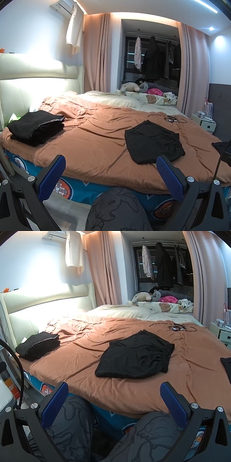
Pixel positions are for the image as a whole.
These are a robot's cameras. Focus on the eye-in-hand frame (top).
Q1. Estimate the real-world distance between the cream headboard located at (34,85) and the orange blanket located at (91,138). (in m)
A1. 0.911

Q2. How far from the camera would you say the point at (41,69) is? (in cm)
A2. 95.6

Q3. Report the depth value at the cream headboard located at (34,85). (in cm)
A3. 88.6

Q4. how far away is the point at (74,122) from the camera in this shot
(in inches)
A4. 29.7

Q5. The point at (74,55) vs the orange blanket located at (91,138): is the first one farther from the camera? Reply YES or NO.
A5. YES.

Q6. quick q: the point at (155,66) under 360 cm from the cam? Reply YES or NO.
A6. YES.

